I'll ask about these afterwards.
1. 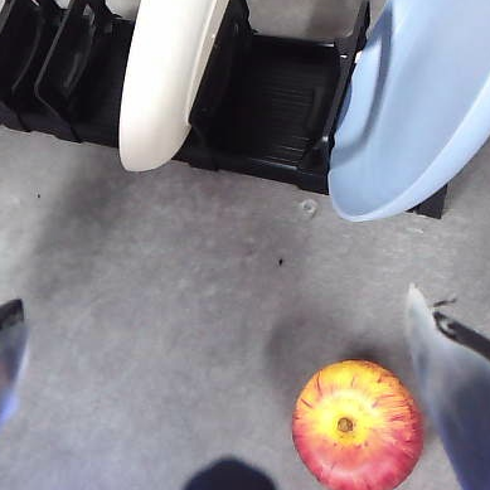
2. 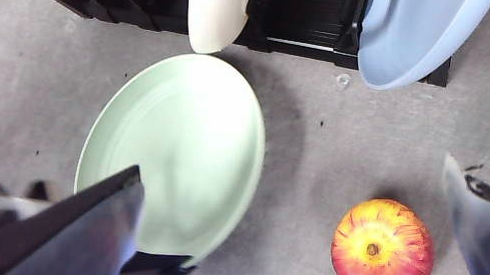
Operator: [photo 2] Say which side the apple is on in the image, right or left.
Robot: Right
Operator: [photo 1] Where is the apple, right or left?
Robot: Right
